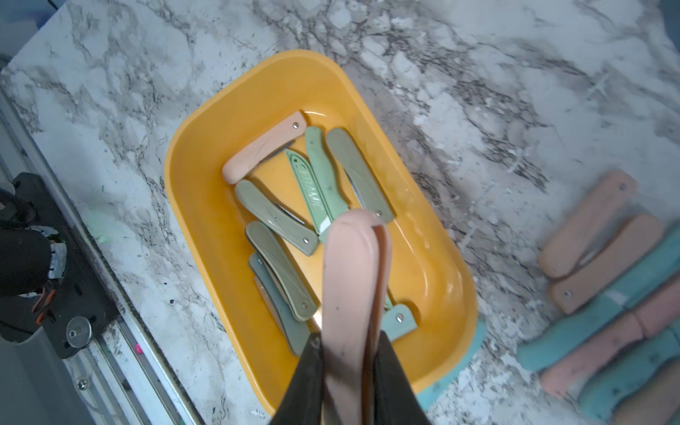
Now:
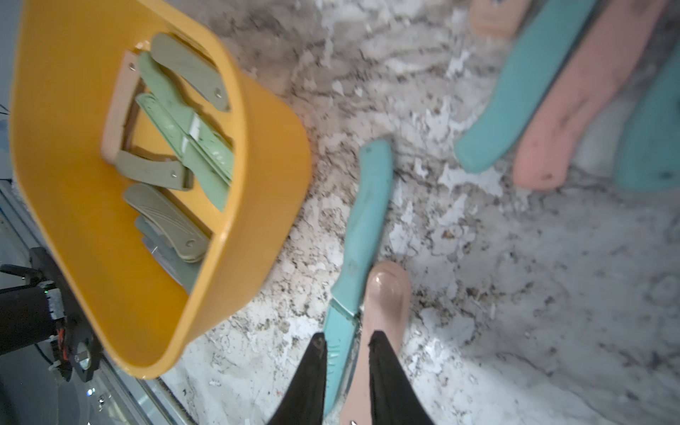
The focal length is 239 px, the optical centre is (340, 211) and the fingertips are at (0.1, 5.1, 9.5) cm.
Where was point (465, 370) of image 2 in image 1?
out of view
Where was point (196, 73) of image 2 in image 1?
[362, 183]
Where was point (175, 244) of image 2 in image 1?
[293, 302]
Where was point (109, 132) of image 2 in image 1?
[242, 157]
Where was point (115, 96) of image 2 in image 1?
[265, 135]
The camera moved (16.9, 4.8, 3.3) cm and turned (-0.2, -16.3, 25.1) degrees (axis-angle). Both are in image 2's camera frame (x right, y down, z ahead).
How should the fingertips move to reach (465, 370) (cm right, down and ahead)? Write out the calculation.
Match in image 1: out of view, so can't triangulate
Depth: about 11.3 cm
Right of the camera: about 5.9 cm
Down from the camera: about 7.0 cm
Offset = (right, down, depth) - fingertips = (5.9, 7.0, 11.3) - (0.1, 5.1, 9.5) = (5.8, 1.9, 1.8) cm
Between the fingers? no
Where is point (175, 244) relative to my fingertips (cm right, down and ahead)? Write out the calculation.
Match in image 1: (293, 302)
Lens distortion: small
Without the rotation = (293, 302) rotated by (0.2, 16.3, -25.1) degrees = (403, 298)
Parallax in x = 403 - 175 = 228 px
Pixels from centre = 403 - 340 = 63 px
Depth = (focal length * move right - pixels from centre * move ahead) / parallax = (239 * 16.9 - 63 * 3.3) / 228 = (4039.1 - 207.9) / 228 = 3831.2 / 228 = 16.8 cm
Right of the camera: about -11.7 cm
Down from the camera: about 2.2 cm
Offset = (right, down, depth) - fingertips = (-11.7, 2.2, 16.8) - (0.1, 5.1, 9.5) = (-11.8, -2.9, 7.3) cm
Between the fingers? no
